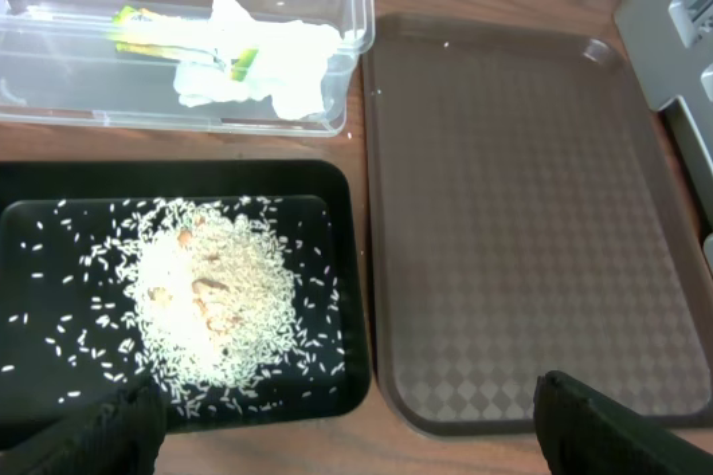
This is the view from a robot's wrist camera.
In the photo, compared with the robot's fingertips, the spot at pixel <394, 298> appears higher.
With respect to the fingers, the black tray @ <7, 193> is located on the left.
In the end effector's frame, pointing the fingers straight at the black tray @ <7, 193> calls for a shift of 25.0 cm to the left and 3.6 cm down.
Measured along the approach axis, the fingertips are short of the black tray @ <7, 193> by 23.1 cm.
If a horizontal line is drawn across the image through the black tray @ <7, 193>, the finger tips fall below it.
